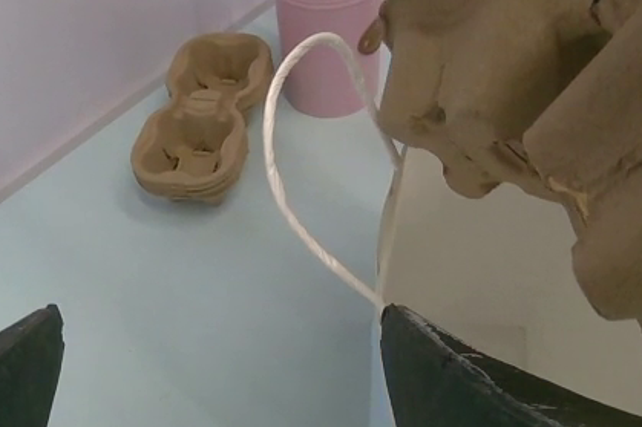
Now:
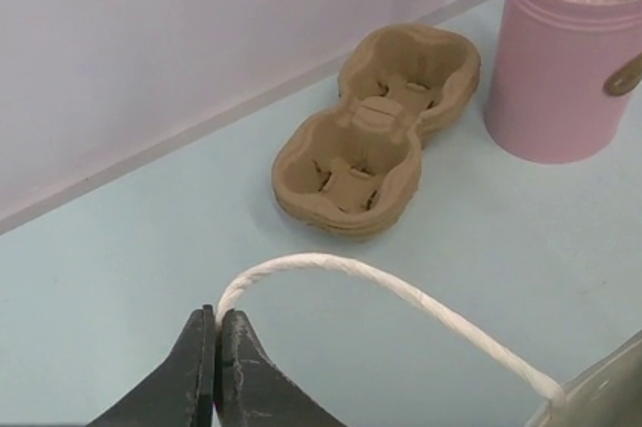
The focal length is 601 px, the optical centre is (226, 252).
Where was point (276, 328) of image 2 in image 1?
[167, 288]
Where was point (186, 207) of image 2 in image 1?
[61, 217]
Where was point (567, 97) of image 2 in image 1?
[336, 60]
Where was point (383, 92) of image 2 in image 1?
[204, 88]
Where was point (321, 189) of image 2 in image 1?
[174, 168]
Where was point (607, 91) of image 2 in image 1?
[361, 51]
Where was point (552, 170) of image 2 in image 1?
[343, 121]
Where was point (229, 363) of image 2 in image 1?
on the gripper
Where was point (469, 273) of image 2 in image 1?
[304, 206]
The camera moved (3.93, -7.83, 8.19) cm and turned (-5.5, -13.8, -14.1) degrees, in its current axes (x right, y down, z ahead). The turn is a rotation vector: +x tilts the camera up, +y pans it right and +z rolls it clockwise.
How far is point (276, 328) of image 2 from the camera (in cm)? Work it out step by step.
Match in image 1: (167, 288)
Lens distortion: small
Corrected for the turn = (167, 288) rotated by (5.5, 13.8, 14.1) degrees = (311, 233)
Disparity in y = 233 − 328 = -95 px
Pixels from centre = 233 − 252 = -19 px
Depth = (focal length × move down − pixels from centre × move ahead) / disparity = (601 × (-7.83) − (-19) × 8.19) / (-95) = (-4705.83 − (-155.61)) / (-95) = -4550.22 / (-95) = 47.9 cm
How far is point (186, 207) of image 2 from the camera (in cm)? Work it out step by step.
Match in image 1: (61, 217)
Lens distortion: small
Corrected for the turn = (61, 217) rotated by (5.5, 13.8, 14.1) degrees = (227, 140)
Disparity in y = 140 − 207 = -67 px
Pixels from centre = 140 − 252 = -112 px
Depth = (focal length × move down − pixels from centre × move ahead) / disparity = (601 × (-7.83) − (-112) × 8.19) / (-67) = (-4705.83 − (-917.28)) / (-67) = -3788.55 / (-67) = 56.5 cm
